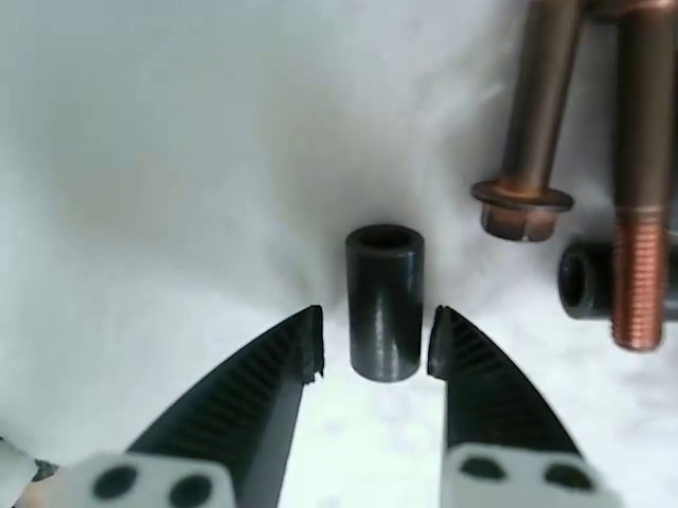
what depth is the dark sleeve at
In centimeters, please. 11.9 centimetres.
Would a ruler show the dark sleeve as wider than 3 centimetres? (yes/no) No.
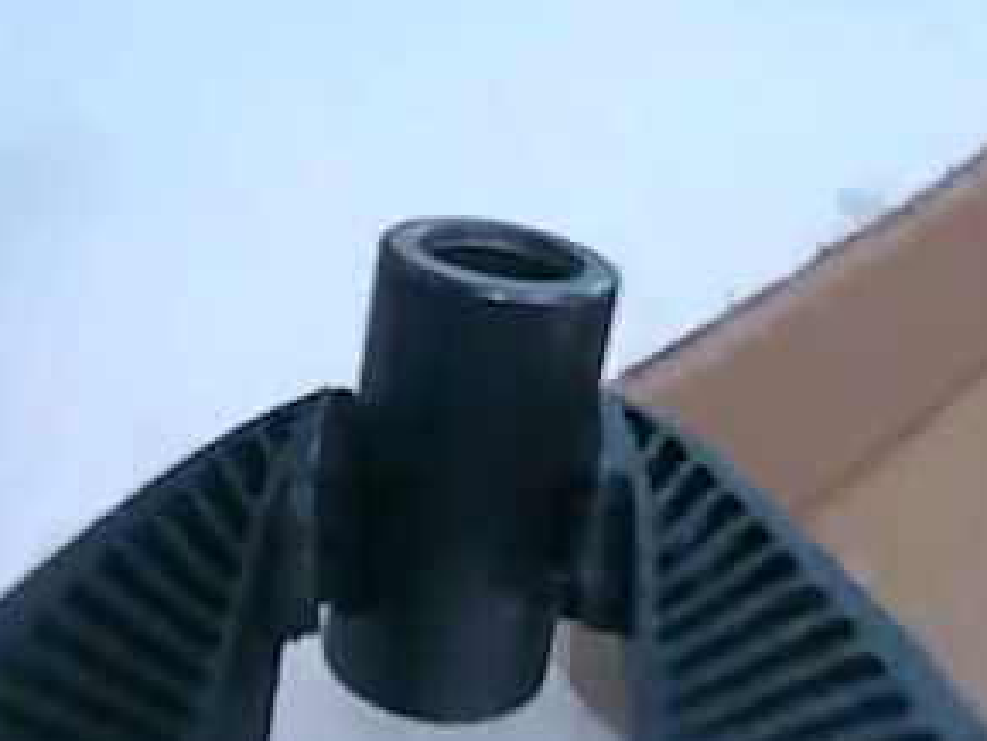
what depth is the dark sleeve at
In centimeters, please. 11.0 centimetres.
